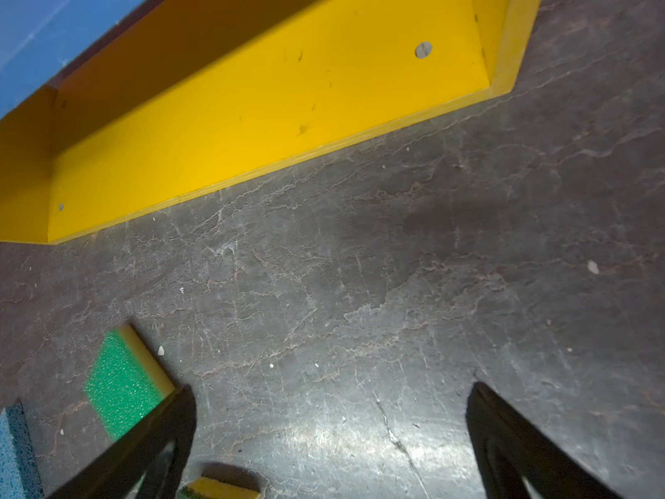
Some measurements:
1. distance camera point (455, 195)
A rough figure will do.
17 cm
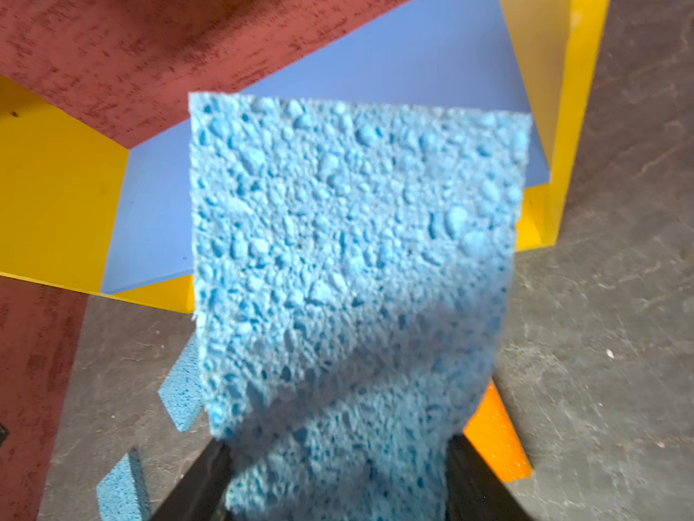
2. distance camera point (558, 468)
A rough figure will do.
30 cm
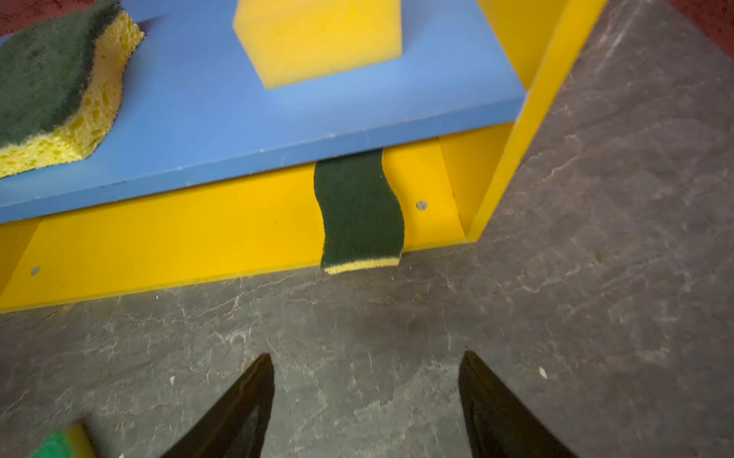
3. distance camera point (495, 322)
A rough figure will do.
20 cm
